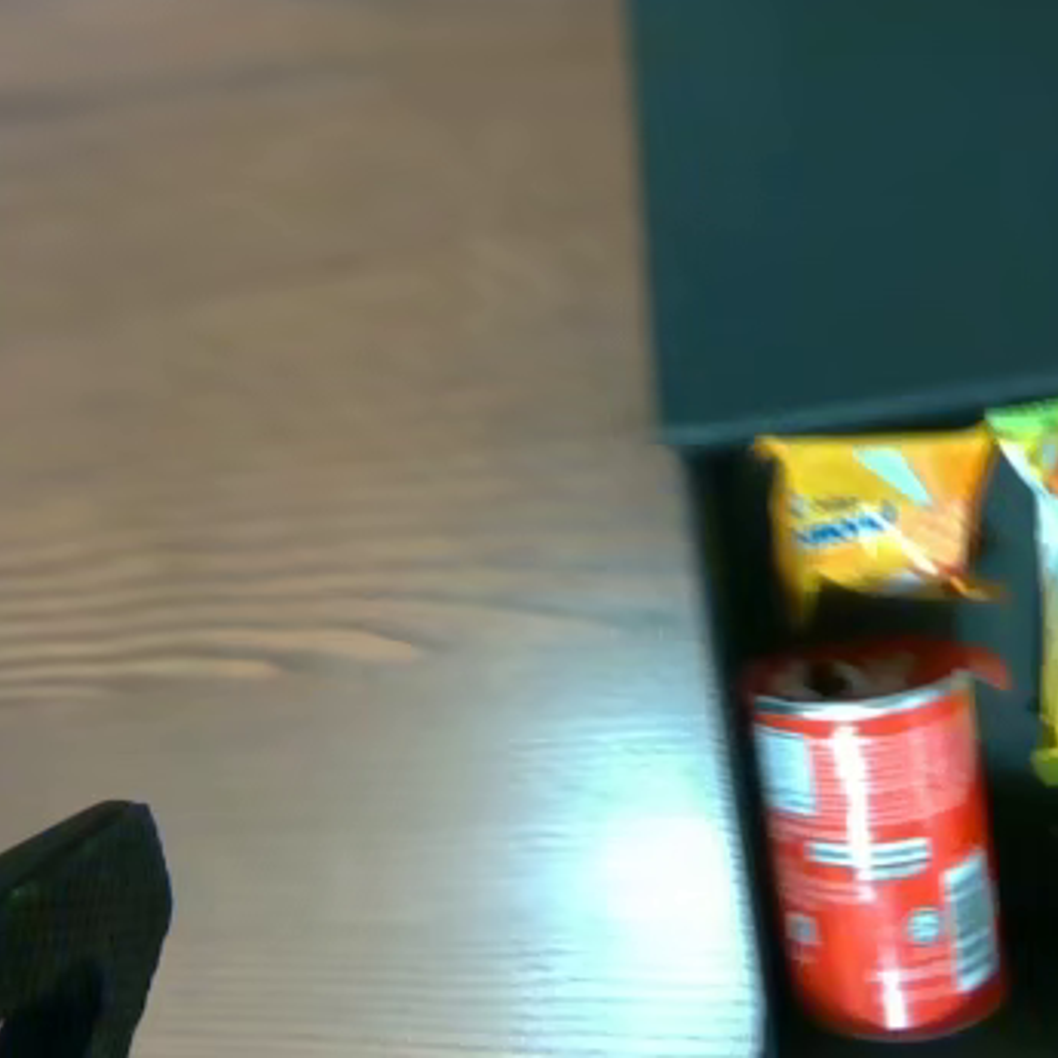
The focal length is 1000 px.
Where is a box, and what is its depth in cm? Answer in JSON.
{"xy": [1047, 173], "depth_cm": 25.1}
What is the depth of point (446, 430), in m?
0.35
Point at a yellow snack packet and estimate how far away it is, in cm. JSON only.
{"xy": [875, 495], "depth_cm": 29.5}
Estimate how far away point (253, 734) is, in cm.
38.7
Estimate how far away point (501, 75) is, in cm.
33.2
